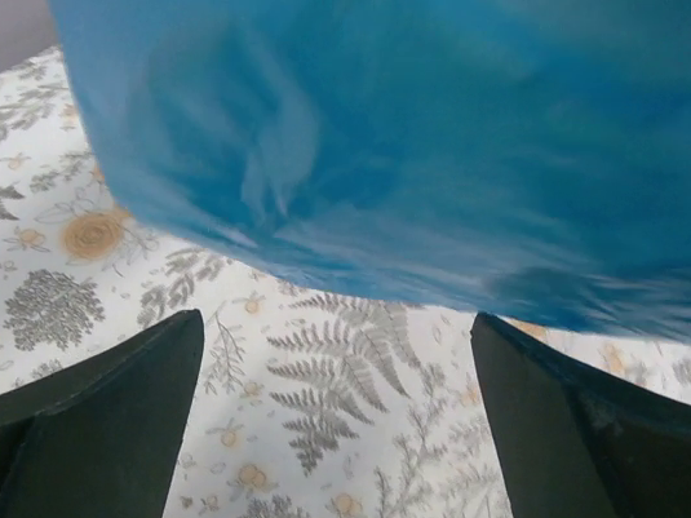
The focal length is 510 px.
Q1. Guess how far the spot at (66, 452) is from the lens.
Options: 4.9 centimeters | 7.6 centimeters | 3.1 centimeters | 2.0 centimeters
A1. 7.6 centimeters

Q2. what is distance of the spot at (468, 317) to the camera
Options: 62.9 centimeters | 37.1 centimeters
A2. 37.1 centimeters

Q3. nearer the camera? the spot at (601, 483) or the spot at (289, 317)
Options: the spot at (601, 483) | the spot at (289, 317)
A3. the spot at (601, 483)

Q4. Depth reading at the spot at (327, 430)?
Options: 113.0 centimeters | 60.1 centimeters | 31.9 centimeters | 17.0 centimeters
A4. 31.9 centimeters

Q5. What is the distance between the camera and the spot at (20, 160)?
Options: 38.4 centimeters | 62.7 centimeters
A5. 38.4 centimeters

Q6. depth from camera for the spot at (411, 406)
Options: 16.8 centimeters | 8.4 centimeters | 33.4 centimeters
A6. 33.4 centimeters

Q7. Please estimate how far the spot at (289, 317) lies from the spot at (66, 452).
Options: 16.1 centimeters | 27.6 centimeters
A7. 27.6 centimeters

